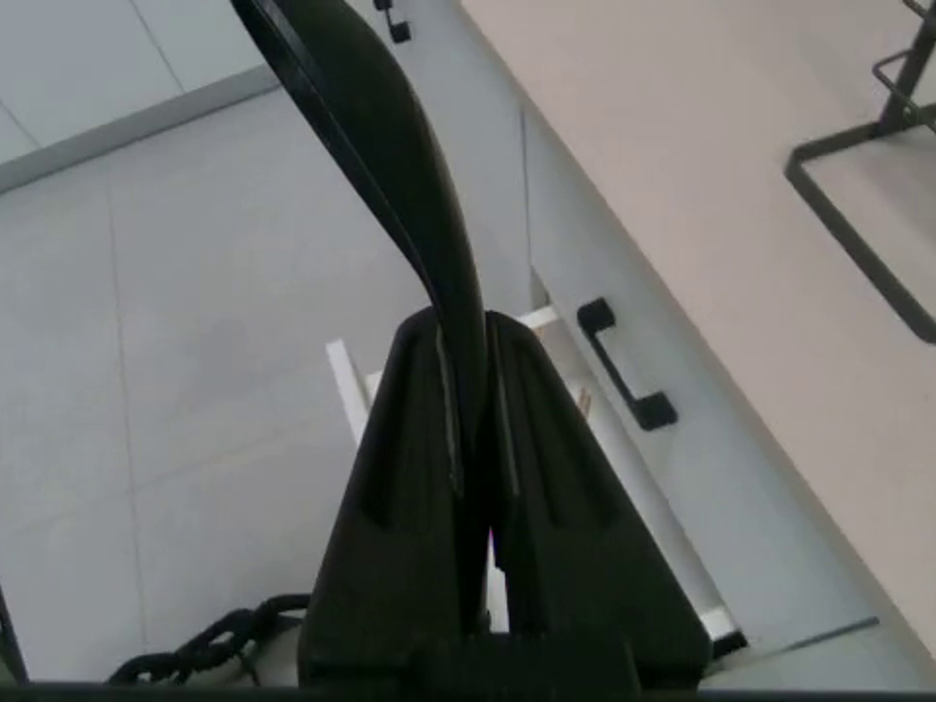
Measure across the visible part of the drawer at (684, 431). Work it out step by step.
True size ≈ 37.6 cm
Endpoints: (529, 195), (817, 634)
Size in the image = √((817 − 529)² + (634 − 195)²) = 525 px
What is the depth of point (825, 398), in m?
0.277
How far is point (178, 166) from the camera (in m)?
1.711
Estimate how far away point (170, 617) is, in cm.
111.4
